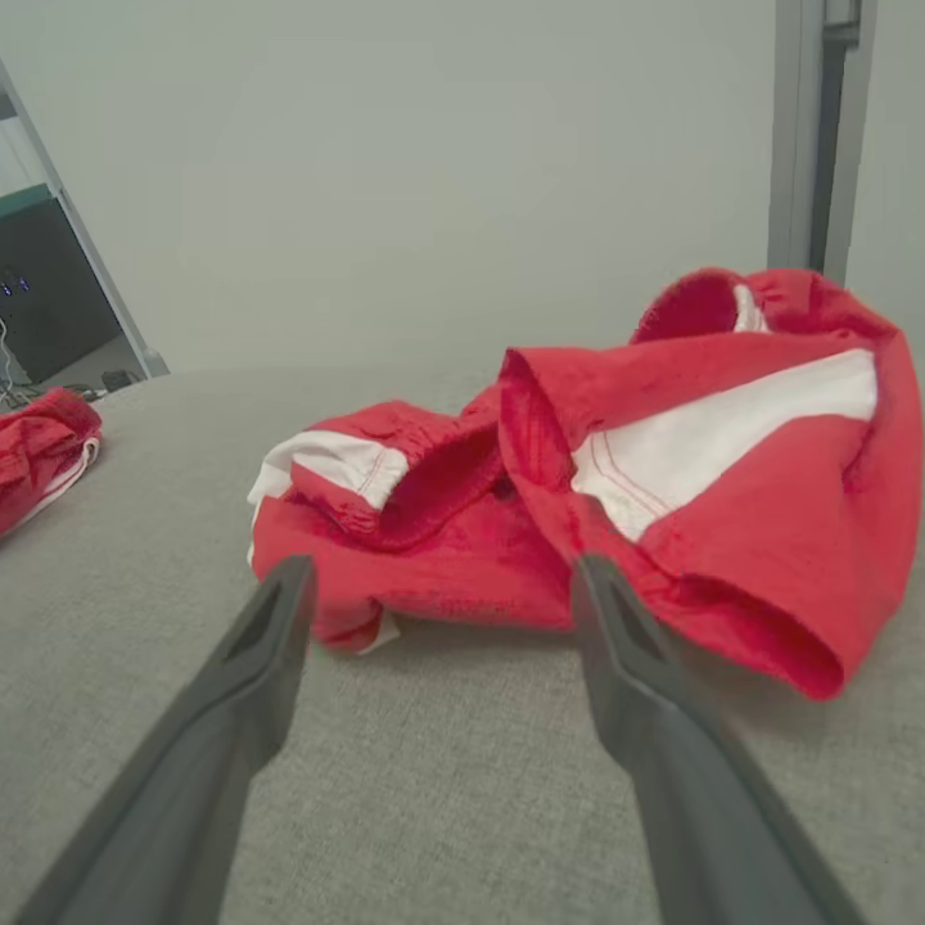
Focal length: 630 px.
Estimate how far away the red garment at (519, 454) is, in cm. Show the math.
Actual span ~ 21.3 cm
Endpoints: (304, 432), (920, 495)
Apparent span = sqrt((920 - 304)**2 + (495 - 432)**2) = 619 px
Depth = focal length * actual span / apparent span = 630 * 21.3 / 619 = 21.7 cm
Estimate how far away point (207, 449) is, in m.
0.385
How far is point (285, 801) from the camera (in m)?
0.177
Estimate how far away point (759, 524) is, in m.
0.167
